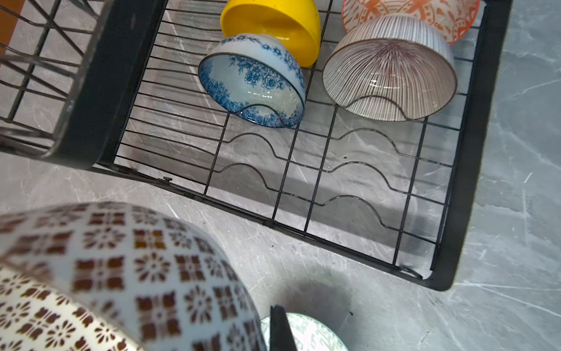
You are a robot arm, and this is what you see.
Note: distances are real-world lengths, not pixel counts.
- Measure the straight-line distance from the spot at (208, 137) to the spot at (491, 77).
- 29.8 centimetres
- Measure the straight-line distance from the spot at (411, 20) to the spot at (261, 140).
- 19.3 centimetres
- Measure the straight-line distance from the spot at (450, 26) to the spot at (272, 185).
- 23.9 centimetres
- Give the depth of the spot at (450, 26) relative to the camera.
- 27.3 centimetres
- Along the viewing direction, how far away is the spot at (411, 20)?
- 21.4 centimetres
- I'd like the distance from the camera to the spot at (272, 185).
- 32.8 centimetres
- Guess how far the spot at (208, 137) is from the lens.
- 34.9 centimetres
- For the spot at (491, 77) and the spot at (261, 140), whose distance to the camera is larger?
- the spot at (261, 140)
